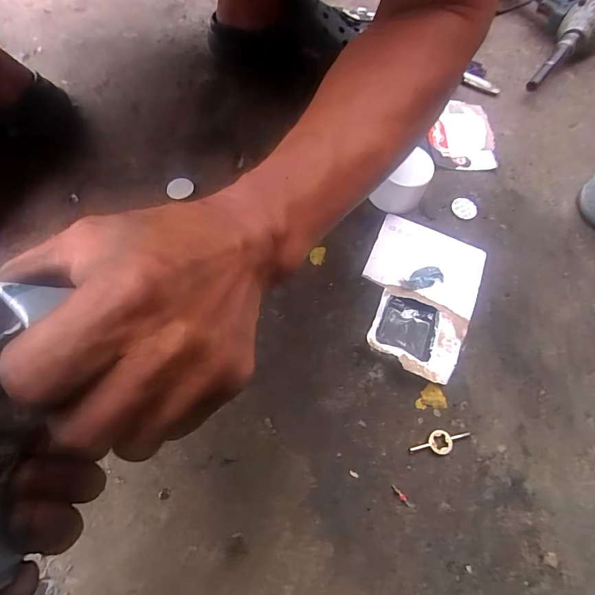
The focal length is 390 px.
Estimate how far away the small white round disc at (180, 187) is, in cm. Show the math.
Opposite edges: (165, 189), (194, 189)
Actual span ≈ 3.0 cm
Span in the image = 194 - 165 = 29 px
Depth = focal length * actual span / span in the image = 390 * 3.0 / 29 = 40.3 cm
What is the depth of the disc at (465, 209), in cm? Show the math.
Opposite edges: (450, 209), (477, 209)
Actual span ≈ 3.0 cm
Span in the image = 477 - 450 = 27 px
Depth = focal length * actual span / span in the image = 390 * 3.0 / 27 = 43.3 cm
